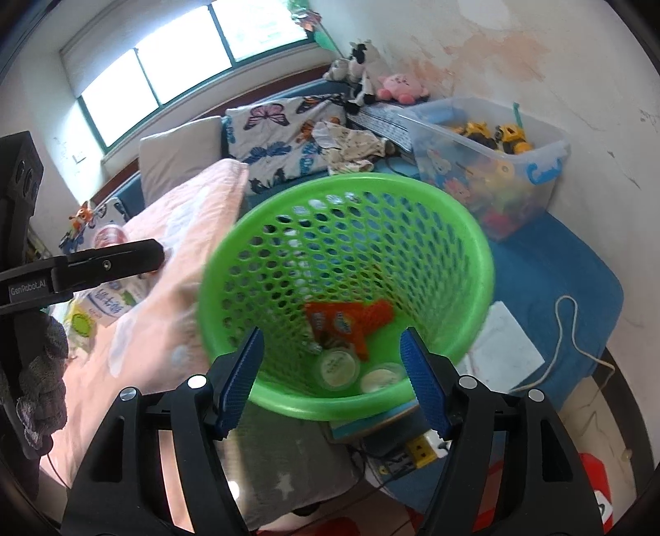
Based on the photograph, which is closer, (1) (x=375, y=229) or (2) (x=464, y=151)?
(1) (x=375, y=229)

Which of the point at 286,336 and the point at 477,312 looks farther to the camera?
the point at 286,336

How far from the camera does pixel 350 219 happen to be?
0.333 metres

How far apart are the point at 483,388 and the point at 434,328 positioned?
25.4cm

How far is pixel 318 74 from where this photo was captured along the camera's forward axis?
1263 mm

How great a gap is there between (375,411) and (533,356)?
0.409 m

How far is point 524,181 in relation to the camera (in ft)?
1.288

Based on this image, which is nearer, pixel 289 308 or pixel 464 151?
pixel 289 308

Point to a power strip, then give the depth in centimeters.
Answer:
[416, 449], 30.1 centimeters

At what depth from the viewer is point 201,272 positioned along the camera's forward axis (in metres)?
0.261

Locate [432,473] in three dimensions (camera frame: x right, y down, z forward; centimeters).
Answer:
(15.1, 31.2, 26.3)

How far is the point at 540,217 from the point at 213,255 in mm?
767

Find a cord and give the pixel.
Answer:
(561, 332)

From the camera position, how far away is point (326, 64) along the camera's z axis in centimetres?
126.0

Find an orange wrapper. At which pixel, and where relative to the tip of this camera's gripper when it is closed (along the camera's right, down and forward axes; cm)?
[345,318], offset (1.8, 3.7, 22.0)

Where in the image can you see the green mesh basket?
[350, 179]

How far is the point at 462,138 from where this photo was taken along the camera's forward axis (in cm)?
42.5

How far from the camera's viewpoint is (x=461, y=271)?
0.217 meters

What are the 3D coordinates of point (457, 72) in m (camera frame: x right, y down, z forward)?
(0.434, -0.669, 0.610)

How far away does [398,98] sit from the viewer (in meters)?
0.864

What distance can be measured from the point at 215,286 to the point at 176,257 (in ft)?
0.454
